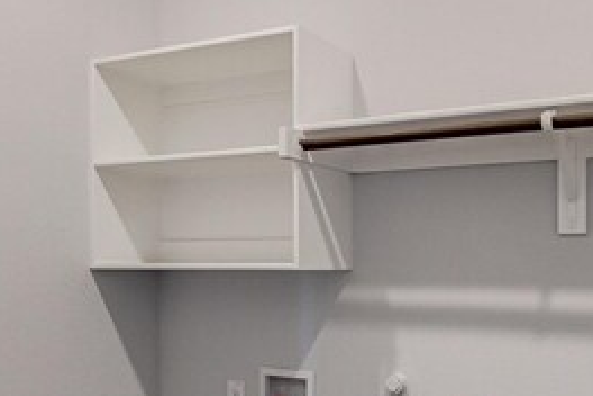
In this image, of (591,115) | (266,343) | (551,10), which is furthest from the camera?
(266,343)

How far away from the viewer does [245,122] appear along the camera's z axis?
2411 millimetres

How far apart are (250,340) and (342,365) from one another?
1.17 ft

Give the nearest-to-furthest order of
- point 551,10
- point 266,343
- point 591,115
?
point 591,115
point 551,10
point 266,343

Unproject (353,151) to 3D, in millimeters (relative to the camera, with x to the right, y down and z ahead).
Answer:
(167, -125, 2027)

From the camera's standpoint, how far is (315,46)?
2.08 metres

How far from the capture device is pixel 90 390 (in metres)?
2.34

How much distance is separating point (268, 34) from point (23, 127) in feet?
2.51

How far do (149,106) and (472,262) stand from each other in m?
1.27

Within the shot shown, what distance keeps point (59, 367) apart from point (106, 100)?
853 millimetres

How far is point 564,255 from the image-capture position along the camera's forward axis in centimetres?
181

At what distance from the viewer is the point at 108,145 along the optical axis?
8.05 feet

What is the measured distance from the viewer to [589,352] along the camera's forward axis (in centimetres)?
176

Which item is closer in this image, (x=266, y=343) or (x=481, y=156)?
(x=481, y=156)

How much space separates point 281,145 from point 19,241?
0.83 meters

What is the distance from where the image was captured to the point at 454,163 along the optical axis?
1971 millimetres

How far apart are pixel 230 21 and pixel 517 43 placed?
3.31ft

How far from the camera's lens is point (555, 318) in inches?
71.3

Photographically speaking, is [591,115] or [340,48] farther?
[340,48]

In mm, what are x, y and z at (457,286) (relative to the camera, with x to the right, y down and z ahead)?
(454, 250, 1973)

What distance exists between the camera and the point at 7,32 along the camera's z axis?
86.9 inches

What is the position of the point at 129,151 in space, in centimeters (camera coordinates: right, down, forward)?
(-54, -14, 252)
